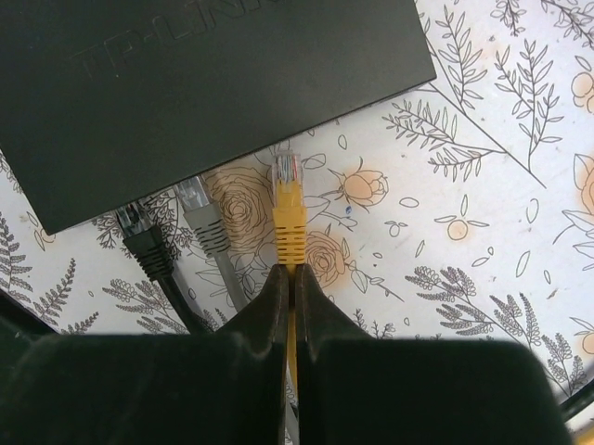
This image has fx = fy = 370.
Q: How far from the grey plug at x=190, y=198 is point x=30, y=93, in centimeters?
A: approx 6.4 cm
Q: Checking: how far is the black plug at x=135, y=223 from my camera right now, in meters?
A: Maybe 0.152 m.
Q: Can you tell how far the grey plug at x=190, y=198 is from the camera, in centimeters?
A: About 14.8 cm from the camera.
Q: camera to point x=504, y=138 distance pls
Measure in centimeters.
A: It's about 15.4 cm away.
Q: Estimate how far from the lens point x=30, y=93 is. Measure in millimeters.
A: Approximately 123 mm.
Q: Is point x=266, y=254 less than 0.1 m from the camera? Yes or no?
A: No.
